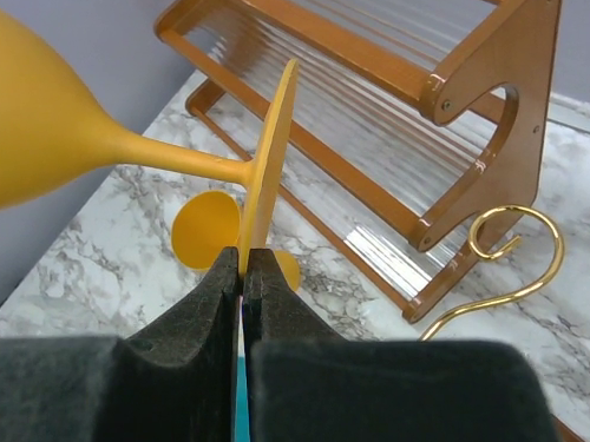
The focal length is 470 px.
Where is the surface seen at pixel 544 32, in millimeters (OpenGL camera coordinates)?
(154, 117, -288)

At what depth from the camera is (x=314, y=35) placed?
0.322 metres

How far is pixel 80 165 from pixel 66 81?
0.026 m

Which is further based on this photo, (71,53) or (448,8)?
(71,53)

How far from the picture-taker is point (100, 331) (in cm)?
66.2

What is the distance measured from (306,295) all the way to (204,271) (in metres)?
0.152

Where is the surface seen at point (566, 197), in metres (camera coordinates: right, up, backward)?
(0.288, 0.025, -0.505)

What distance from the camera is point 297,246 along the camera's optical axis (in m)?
0.600

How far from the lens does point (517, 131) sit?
35.6 cm

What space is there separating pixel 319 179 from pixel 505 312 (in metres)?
0.274

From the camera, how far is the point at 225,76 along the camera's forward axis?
544mm

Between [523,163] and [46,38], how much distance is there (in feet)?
2.162

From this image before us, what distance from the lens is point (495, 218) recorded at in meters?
0.469

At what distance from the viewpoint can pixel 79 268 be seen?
730mm

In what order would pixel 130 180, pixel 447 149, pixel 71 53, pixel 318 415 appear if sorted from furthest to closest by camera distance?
1. pixel 130 180
2. pixel 71 53
3. pixel 447 149
4. pixel 318 415

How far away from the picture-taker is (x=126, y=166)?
79.4cm

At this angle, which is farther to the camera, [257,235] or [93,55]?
[93,55]

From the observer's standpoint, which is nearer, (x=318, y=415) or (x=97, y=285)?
(x=318, y=415)

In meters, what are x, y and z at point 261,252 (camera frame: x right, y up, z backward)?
(-0.010, -0.009, -0.137)

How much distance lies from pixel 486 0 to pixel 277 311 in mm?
275

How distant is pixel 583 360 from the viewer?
1.451 feet

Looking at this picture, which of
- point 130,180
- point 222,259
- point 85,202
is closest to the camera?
point 222,259

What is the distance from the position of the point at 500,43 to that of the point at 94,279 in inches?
25.41
